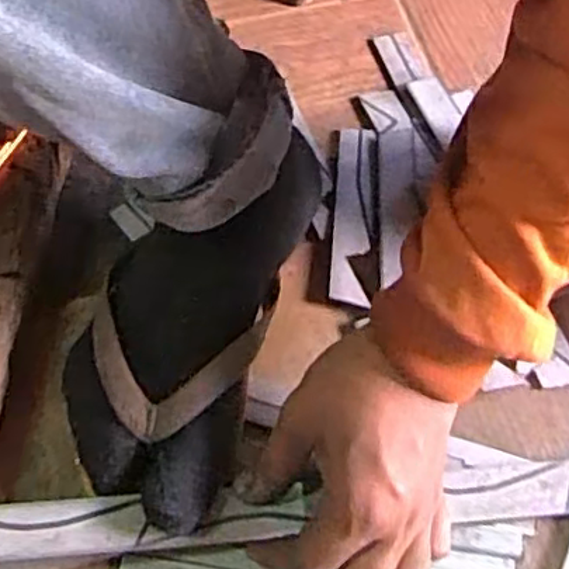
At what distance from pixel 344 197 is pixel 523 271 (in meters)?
0.202

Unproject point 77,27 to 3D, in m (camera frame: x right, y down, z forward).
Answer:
(-0.073, -0.091, 0.266)

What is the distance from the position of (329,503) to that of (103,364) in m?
0.136

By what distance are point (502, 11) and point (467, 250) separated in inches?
13.42

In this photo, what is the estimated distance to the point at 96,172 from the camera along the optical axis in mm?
526

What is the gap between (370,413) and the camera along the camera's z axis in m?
0.342

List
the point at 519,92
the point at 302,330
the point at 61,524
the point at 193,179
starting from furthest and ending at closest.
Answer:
the point at 302,330 > the point at 61,524 > the point at 193,179 > the point at 519,92

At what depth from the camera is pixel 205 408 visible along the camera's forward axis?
0.382 metres

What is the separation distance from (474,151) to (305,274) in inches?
7.05

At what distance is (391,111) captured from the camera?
0.528m

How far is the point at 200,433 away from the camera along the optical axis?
382 millimetres

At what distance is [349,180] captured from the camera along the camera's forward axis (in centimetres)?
50.3

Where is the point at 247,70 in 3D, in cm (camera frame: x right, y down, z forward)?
(-1.8, -10.4, 37.3)

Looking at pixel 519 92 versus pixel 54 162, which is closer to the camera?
pixel 519 92

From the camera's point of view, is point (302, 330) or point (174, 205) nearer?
point (174, 205)

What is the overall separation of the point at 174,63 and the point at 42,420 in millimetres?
225

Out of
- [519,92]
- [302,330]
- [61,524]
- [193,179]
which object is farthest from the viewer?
[302,330]

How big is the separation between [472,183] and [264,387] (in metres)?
0.184

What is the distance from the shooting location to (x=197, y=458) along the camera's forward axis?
37.9 cm

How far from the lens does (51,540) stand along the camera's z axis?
376 millimetres

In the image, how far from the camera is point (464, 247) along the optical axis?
313 mm

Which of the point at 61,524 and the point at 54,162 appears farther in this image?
the point at 54,162

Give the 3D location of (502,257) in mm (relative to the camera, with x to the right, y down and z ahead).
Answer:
(84, -11, 306)
